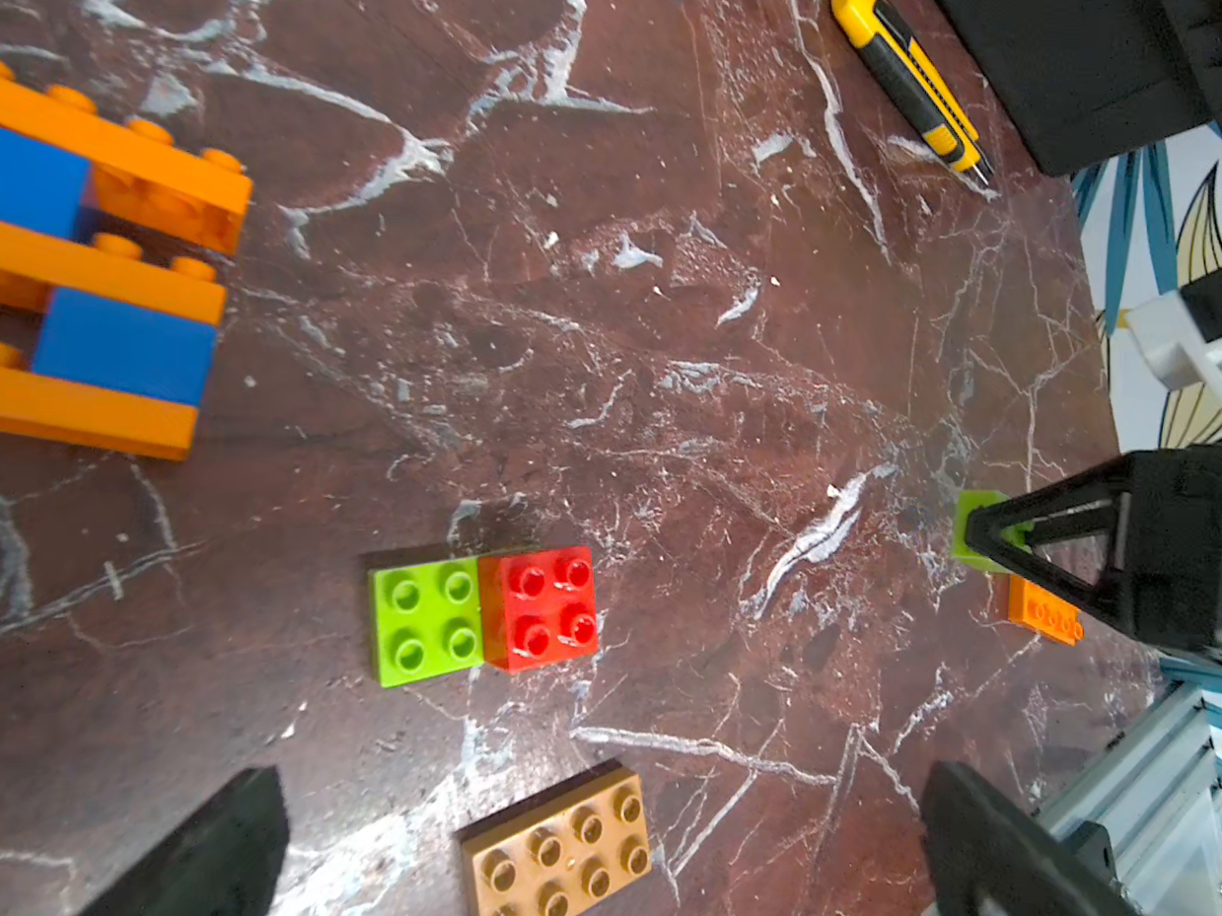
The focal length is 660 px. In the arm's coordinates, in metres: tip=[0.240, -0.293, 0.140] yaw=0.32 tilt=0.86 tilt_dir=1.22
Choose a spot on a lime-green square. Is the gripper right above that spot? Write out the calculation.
Lime-green square: at (427, 625)
Going straight down, the gripper lands at: (351, 665)
Offset right in the image: about 0.018 m
Offset up in the image: about 0.010 m
Image right, in the arm's axes = (cos(yaw), sin(yaw)) = (cos(0.32), sin(0.32)) = (0.949, 0.315)
Image up, in the arm's axes = (-sin(yaw), cos(yaw)) = (-0.315, 0.949)
Move = offset right * image right + offset up * image up = 0.018 * (0.949, 0.315) + 0.010 * (-0.315, 0.949) = (0.014, 0.015) m
Target = tip + move = (0.240, -0.293) + (0.014, 0.015) = (0.254, -0.278) m
Length of the move = sqrt(0.014^2 + 0.015^2) = 0.021 m
Lined up (within 0.02 m)? 0.021 >= 0.02, so no
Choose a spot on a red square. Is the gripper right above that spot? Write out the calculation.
Red square: at (540, 610)
Going straight down, the gripper lands at: (351, 665)
Offset right in the image: about 0.047 m
Offset up in the image: about 0.014 m
Image right, in the arm's axes = (cos(yaw), sin(yaw)) = (cos(0.32), sin(0.32)) = (0.949, 0.315)
Image up, in the arm's axes = (-sin(yaw), cos(yaw)) = (-0.315, 0.949)
Move = offset right * image right + offset up * image up = 0.047 * (0.949, 0.315) + 0.014 * (-0.315, 0.949) = (0.040, 0.028) m
Target = tip + move = (0.240, -0.293) + (0.040, 0.028) = (0.280, -0.265) m
Length of the move = sqrt(0.040^2 + 0.028^2) = 0.049 m
Lined up (within 0.02 m)? 0.049 >= 0.02, so no
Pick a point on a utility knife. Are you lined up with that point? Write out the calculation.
Utility knife: at (914, 75)
Going straight down, the gripper lands at: (351, 665)
Offset right in the image: about 0.296 m
Offset up in the image: about 0.284 m
Image right, in the arm's axes = (cos(yaw), sin(yaw)) = (cos(0.32), sin(0.32)) = (0.949, 0.315)
Image up, in the arm's axes = (-sin(yaw), cos(yaw)) = (-0.315, 0.949)
Move = offset right * image right + offset up * image up = 0.296 * (0.949, 0.315) + 0.284 * (-0.315, 0.949) = (0.191, 0.363) m
Target = tip + move = (0.240, -0.293) + (0.191, 0.363) = (0.431, 0.070) m
Length of the move = sqrt(0.191^2 + 0.363^2) = 0.410 m
Lined up (within 0.02 m)? 0.410 >= 0.02, so no
